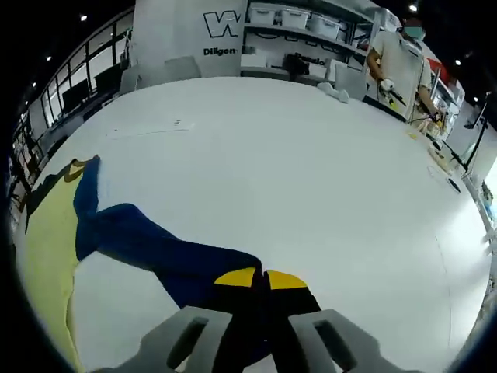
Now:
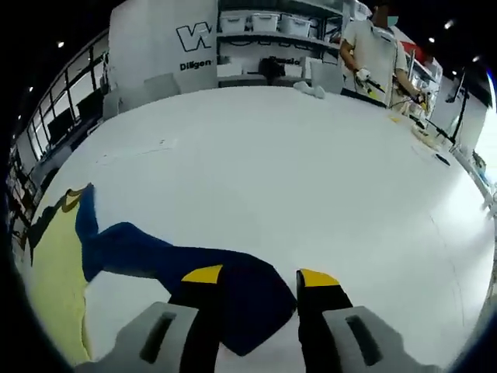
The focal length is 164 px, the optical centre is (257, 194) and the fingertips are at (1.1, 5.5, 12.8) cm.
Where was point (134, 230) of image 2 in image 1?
[138, 214]
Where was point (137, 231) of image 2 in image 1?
[141, 215]
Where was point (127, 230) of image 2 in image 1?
[130, 213]
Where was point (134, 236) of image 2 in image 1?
[137, 222]
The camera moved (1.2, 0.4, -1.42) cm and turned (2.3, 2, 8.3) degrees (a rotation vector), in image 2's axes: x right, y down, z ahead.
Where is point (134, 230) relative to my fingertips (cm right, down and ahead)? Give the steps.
Same point in image 1: (138, 214)
Lens distortion: too large to triangulate
Estimated depth: about 15.4 cm
Right of the camera: about -14.9 cm
Down from the camera: about 4.4 cm
Offset = (right, down, depth) - fingertips = (-14.9, 4.4, 15.4) - (1.1, 5.5, 12.8) = (-16.0, -1.1, 2.6) cm
Between the fingers? no
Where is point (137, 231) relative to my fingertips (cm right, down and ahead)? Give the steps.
Same point in image 1: (141, 215)
Lens distortion: too large to triangulate
Estimated depth: about 15.4 cm
Right of the camera: about -14.3 cm
Down from the camera: about 4.4 cm
Offset = (right, down, depth) - fingertips = (-14.3, 4.4, 15.4) - (1.1, 5.5, 12.8) = (-15.4, -1.1, 2.6) cm
Between the fingers? no
